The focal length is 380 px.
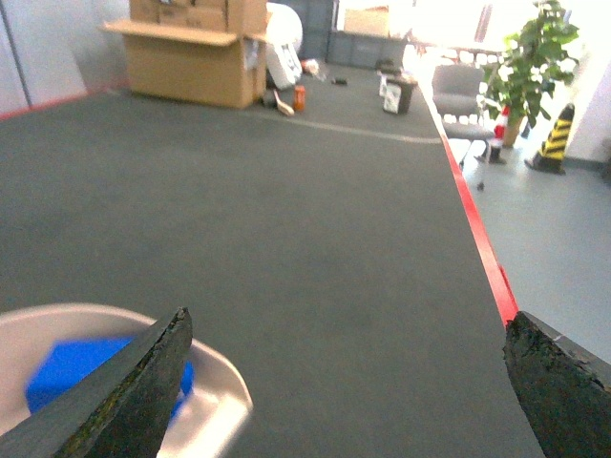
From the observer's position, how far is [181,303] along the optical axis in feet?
1.68

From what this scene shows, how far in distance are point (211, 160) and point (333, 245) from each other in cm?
45.7

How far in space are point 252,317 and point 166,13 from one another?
1304mm

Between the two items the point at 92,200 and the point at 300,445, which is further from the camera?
the point at 92,200

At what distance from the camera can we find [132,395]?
0.07 metres

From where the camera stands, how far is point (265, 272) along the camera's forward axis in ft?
1.94

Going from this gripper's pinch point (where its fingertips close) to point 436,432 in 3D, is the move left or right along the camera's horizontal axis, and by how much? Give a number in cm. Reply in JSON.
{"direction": "right", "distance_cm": 11.7}

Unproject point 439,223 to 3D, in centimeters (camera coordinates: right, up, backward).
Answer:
(26.7, 2.7, -79.7)

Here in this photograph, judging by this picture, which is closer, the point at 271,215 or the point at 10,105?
the point at 271,215

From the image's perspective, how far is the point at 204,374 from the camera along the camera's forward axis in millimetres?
274

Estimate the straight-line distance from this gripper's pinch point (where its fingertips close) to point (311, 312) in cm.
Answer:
42.8

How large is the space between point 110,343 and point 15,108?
128.5 centimetres

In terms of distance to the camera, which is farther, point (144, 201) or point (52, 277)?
point (144, 201)

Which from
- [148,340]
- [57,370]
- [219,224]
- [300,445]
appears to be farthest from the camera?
[219,224]

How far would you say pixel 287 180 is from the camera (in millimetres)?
904

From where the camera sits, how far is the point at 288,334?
1.580 ft

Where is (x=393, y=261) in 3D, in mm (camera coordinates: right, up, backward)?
(141, -44, -659)

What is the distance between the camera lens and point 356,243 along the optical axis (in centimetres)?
69.6

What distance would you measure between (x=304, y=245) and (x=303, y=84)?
1.57 m

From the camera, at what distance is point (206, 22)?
1.31 m

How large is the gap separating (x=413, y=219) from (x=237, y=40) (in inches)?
36.73

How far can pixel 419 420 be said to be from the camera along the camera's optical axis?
393 mm

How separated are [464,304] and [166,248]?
1.570 ft

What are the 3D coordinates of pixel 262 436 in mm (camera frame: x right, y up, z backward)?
(-48, -191, -361)

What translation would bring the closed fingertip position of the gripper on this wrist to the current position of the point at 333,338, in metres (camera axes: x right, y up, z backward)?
(0.018, -0.106, -0.381)

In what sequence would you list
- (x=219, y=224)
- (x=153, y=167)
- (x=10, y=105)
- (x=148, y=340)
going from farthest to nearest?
(x=10, y=105)
(x=153, y=167)
(x=219, y=224)
(x=148, y=340)

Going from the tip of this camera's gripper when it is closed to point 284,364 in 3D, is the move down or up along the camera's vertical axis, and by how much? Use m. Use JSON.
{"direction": "down", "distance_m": 0.125}
